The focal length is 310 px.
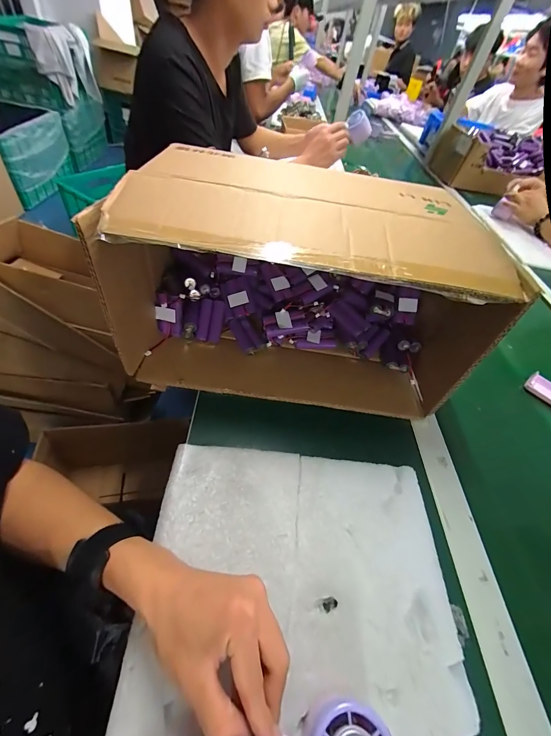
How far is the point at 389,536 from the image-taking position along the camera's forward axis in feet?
1.070

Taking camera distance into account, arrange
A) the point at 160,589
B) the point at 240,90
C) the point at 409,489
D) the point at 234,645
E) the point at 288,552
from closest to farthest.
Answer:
the point at 234,645 < the point at 160,589 < the point at 288,552 < the point at 409,489 < the point at 240,90

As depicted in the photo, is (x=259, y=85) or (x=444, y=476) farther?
(x=259, y=85)

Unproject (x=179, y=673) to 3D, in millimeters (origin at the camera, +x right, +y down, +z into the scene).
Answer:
(-63, 198, 202)

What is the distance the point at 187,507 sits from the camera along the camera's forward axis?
12.41 inches

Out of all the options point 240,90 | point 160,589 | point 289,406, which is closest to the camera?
point 160,589

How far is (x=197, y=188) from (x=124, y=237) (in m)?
0.109

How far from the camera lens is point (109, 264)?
31.5 cm

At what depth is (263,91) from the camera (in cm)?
124.2

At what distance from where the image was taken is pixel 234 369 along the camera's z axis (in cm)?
44.2

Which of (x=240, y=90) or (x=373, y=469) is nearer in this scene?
(x=373, y=469)

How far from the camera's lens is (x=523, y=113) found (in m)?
1.449

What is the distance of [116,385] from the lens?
80.5cm

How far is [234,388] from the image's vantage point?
420 millimetres

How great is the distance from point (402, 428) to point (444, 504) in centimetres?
9.8

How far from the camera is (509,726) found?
25.8cm

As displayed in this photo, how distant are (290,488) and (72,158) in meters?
2.833

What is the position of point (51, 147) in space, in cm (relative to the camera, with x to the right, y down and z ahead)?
(-138.5, -136.2, 184.0)

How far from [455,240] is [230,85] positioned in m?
0.905

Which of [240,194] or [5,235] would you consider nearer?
[240,194]

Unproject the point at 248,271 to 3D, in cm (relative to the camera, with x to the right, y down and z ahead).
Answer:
(-4.4, -15.3, 48.5)

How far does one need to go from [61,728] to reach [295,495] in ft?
0.813

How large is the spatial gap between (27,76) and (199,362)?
265.0cm
